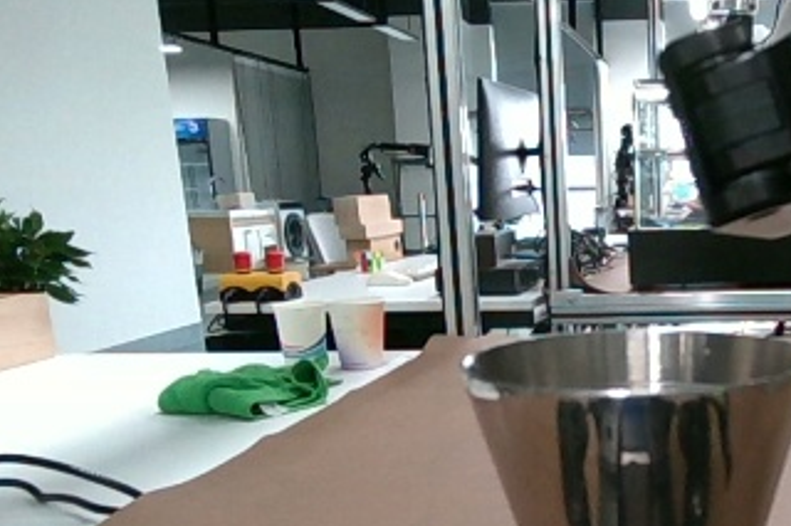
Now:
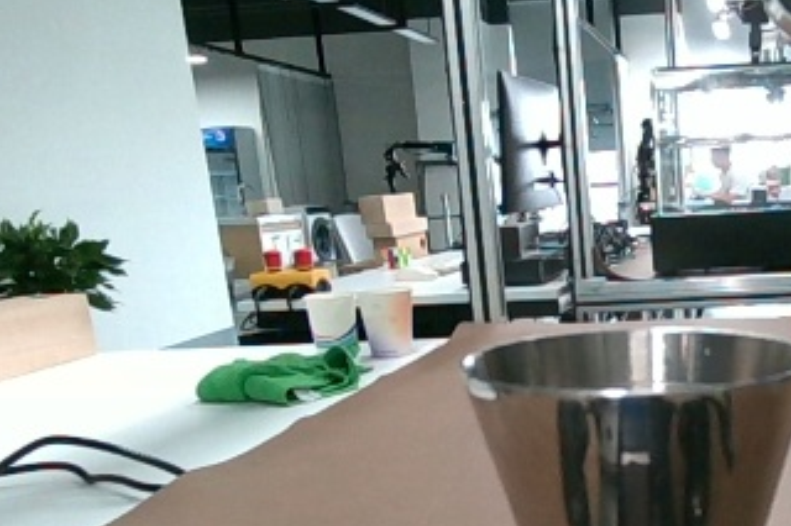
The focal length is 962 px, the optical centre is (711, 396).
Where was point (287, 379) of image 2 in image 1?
[253, 392]
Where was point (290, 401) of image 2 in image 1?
[255, 415]
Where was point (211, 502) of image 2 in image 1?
[171, 525]
